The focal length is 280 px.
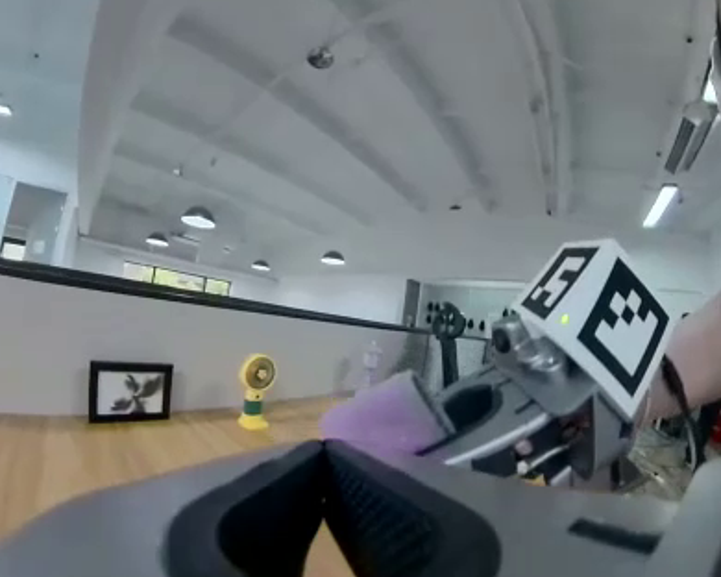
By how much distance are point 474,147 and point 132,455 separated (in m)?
4.325

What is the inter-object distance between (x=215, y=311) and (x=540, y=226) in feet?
17.938

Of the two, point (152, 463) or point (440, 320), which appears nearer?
point (152, 463)

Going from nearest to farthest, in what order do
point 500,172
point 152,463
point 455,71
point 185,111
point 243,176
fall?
point 152,463 → point 455,71 → point 185,111 → point 500,172 → point 243,176

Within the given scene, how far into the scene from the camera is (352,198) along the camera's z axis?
5.238 metres

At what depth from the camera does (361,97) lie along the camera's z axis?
2891mm

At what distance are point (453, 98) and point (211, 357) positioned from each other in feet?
11.439

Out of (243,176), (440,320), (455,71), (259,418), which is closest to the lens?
(259,418)

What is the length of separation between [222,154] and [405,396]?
4746 mm

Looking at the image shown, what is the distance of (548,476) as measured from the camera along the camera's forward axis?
140mm

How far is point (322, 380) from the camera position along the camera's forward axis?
0.837m

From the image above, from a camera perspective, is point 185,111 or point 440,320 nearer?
point 440,320

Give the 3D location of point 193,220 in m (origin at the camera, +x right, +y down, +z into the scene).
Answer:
(-2.328, -0.989, 3.447)

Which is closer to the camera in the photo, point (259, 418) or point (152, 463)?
point (152, 463)

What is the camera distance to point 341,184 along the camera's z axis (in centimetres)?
477.3

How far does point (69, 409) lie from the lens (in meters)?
0.298

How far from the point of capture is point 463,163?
3712 mm

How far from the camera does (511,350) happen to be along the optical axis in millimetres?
172

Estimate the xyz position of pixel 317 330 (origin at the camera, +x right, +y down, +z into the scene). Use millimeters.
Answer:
(-128, 124, 812)

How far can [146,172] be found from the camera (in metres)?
3.887

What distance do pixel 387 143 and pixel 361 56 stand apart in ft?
4.711

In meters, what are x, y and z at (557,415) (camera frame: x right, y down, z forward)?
(0.103, 0.063, 0.124)

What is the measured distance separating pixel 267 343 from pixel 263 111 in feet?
11.624
